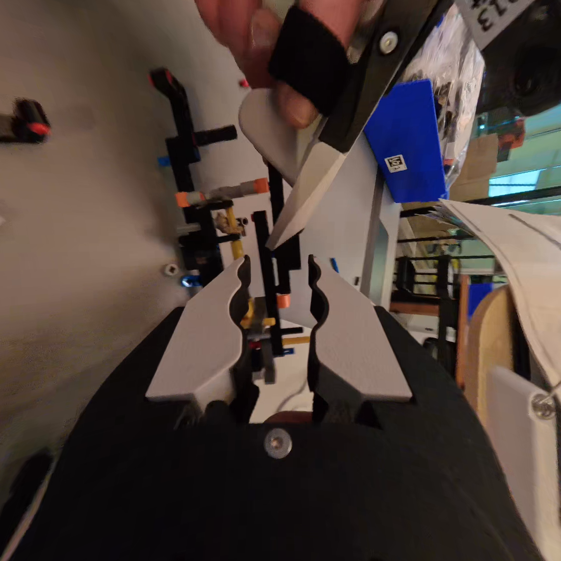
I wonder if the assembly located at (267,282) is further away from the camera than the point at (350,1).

yep

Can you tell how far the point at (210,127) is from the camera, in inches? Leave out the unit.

6.9

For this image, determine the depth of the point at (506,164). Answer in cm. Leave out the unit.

473.9

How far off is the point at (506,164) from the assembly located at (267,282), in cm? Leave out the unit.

687.7

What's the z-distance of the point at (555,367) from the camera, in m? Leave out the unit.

0.126

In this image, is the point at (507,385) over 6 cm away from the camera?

yep

